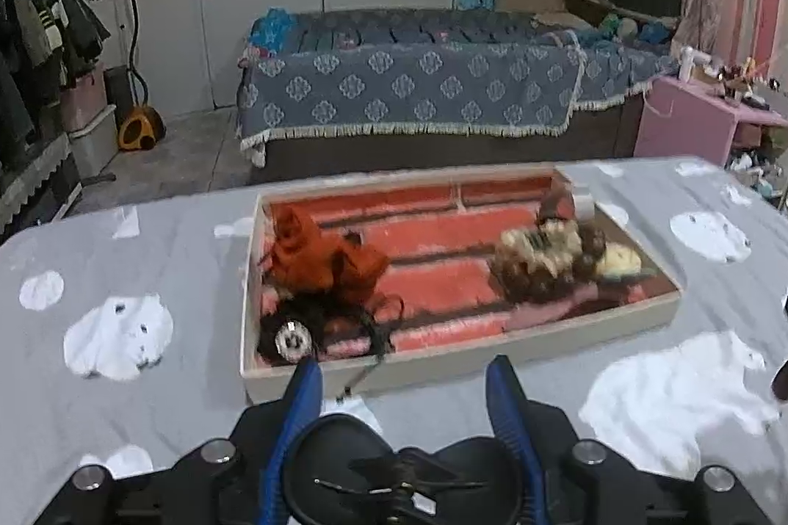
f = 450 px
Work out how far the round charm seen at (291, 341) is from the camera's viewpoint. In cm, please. 29
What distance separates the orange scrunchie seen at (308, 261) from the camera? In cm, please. 29
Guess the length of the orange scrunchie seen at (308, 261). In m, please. 0.08
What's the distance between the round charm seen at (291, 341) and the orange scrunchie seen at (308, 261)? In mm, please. 54
